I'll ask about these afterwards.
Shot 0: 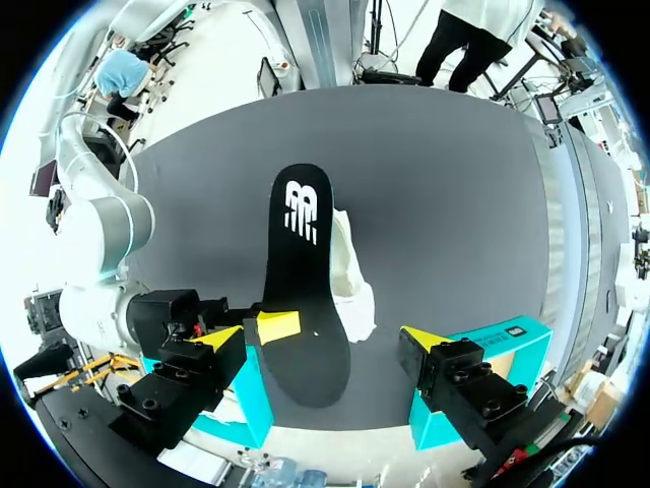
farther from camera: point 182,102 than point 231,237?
yes
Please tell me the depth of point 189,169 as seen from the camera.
approximately 50.5 centimetres
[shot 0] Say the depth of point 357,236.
approximately 45.8 centimetres
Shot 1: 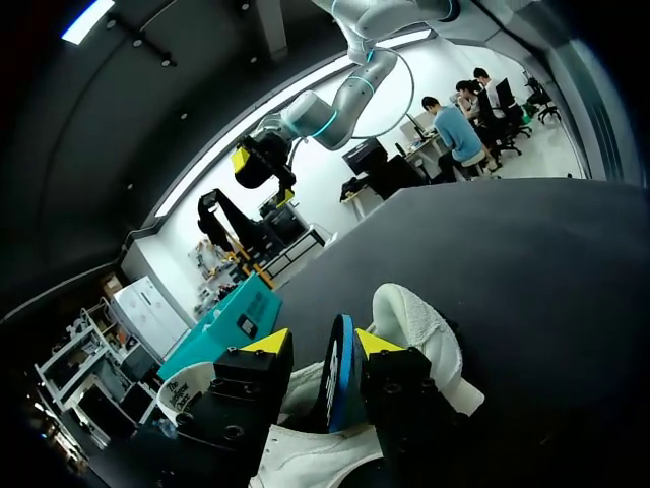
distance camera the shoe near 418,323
approximately 10.1 centimetres
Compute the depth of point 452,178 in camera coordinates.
approximately 233.1 centimetres
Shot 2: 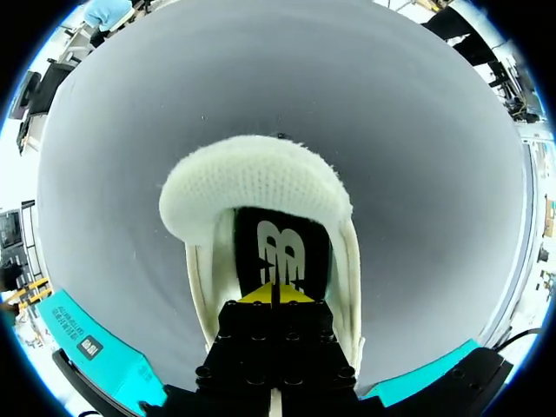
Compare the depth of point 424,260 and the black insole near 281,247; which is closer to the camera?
the black insole near 281,247
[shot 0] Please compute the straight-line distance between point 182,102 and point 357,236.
approximately 217.3 centimetres
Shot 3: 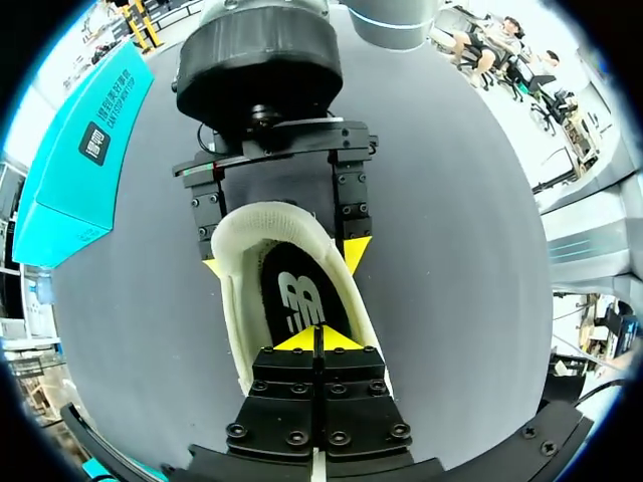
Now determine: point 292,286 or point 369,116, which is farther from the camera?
point 369,116
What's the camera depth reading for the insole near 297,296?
approximately 14.2 centimetres
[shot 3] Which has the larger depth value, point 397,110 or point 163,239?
point 397,110
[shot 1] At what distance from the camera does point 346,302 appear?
approximately 41.0 centimetres
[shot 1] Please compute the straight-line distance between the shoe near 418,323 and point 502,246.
approximately 22.0 centimetres
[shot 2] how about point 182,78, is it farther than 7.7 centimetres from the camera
yes
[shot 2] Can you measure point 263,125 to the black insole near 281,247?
approximately 9.9 centimetres
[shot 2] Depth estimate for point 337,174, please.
approximately 14.3 centimetres
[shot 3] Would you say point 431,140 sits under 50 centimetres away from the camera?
yes
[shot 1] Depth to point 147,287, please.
approximately 234.1 centimetres
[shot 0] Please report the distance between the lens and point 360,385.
approximately 47.3 centimetres
